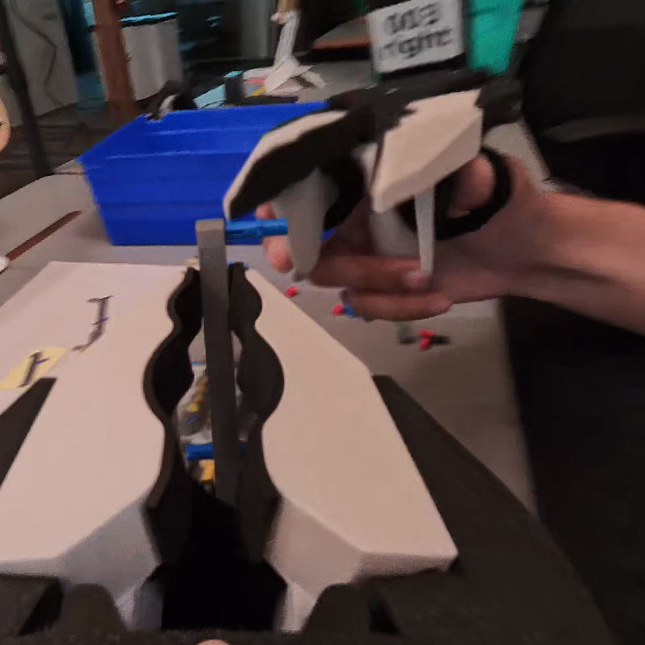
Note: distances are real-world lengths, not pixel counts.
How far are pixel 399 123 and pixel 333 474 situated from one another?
0.12 m

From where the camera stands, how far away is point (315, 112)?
245 mm

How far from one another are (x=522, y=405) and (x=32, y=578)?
30.4cm

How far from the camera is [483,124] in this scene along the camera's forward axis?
0.18m

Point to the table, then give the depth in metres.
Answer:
[451,388], 0.343 metres

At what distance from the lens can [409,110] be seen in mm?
197

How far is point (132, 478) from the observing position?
7.0 cm

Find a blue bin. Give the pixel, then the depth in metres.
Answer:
(175, 168), 0.467 metres

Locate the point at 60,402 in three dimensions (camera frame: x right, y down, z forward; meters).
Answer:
(-0.048, 0.015, 0.081)

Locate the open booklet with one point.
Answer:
(80, 332)

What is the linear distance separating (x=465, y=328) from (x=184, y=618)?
11.37 inches

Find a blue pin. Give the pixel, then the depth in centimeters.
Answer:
(253, 228), 16.0 centimeters

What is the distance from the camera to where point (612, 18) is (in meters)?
1.18

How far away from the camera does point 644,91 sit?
1102 mm

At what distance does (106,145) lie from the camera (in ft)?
1.72

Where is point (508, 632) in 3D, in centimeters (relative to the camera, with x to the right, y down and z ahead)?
(2.0, 3.6, 6.2)

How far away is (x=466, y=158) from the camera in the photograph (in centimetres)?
17.2

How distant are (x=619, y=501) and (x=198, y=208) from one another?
1.349ft
